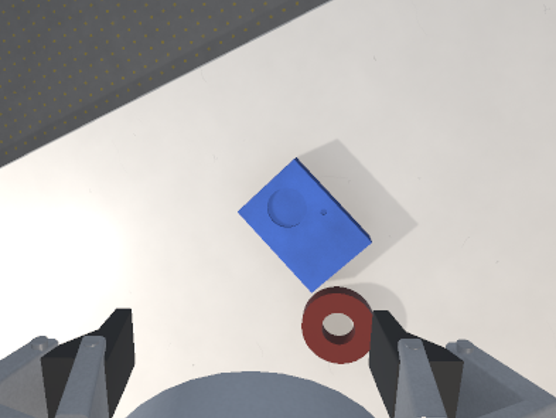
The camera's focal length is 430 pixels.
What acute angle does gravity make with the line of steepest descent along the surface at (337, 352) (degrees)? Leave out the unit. 89
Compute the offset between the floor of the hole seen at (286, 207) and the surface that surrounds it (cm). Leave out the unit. 0.3
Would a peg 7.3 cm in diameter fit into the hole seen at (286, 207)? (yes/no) no
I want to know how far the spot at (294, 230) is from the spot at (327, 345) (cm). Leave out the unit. 12.0
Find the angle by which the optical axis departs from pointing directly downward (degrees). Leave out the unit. 12
